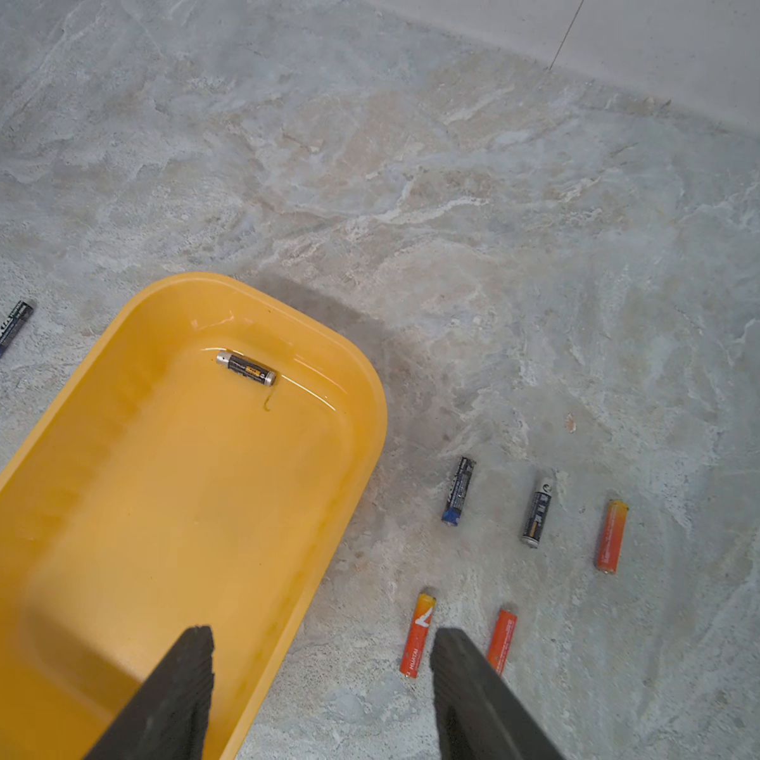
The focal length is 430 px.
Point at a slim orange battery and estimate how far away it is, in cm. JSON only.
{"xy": [615, 513], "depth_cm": 27.4}
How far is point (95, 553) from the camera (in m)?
0.273
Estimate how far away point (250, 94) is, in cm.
38.8
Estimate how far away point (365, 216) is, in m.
0.350
